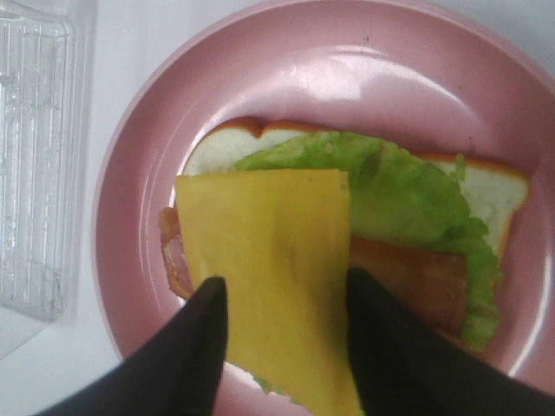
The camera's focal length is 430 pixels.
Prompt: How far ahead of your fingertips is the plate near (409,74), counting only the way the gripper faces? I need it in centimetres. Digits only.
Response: 6.9

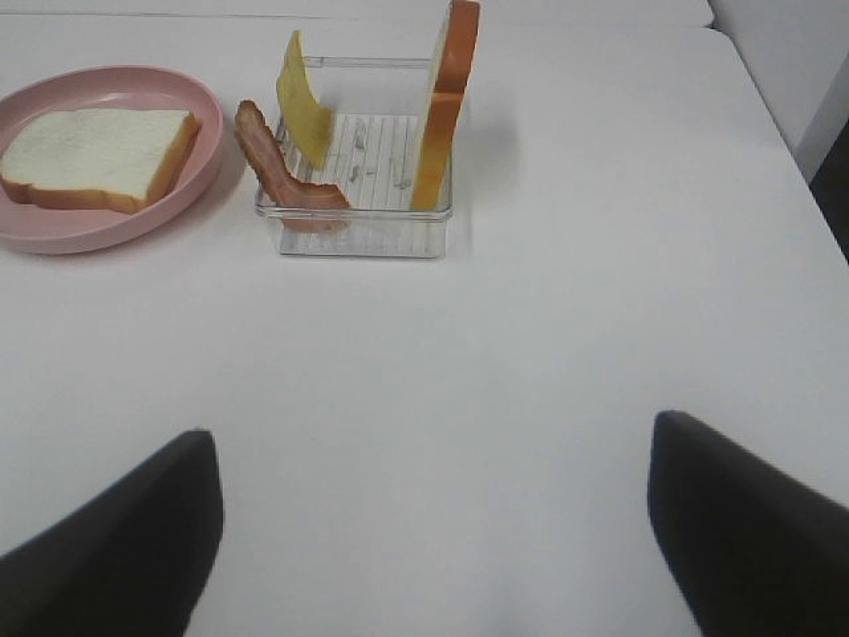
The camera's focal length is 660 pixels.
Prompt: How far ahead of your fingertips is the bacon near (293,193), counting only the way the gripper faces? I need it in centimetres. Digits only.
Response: 35.5

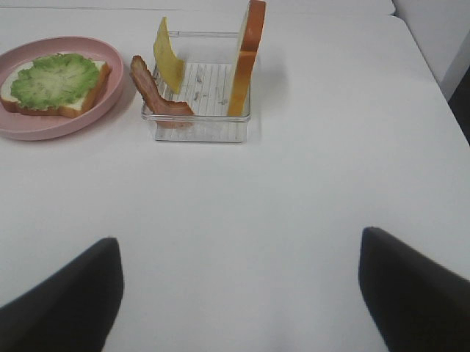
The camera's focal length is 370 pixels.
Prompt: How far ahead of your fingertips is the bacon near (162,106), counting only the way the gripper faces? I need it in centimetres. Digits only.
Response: 35.5

